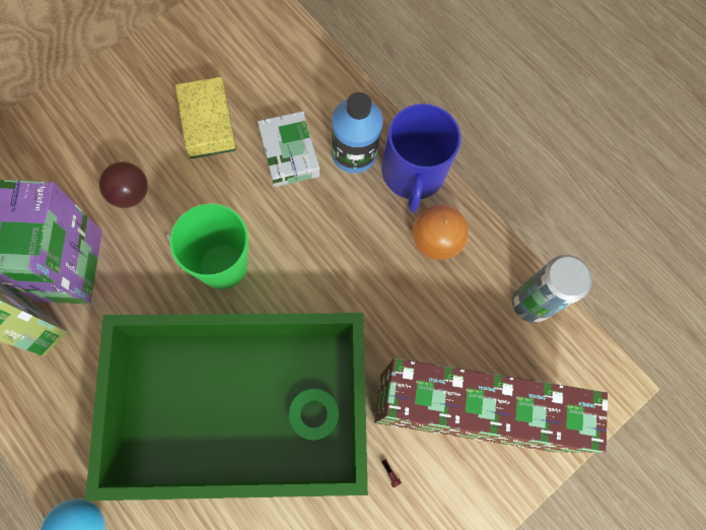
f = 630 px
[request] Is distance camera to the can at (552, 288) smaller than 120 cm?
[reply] yes
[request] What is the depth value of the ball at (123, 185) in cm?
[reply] approximately 78.5 cm
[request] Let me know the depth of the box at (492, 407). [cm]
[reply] approximately 64.2 cm
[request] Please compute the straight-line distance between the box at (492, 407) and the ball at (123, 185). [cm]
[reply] approximately 51.6 cm
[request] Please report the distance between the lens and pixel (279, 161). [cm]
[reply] approximately 83.5 cm
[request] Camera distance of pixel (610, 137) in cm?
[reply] approximately 175.7 cm
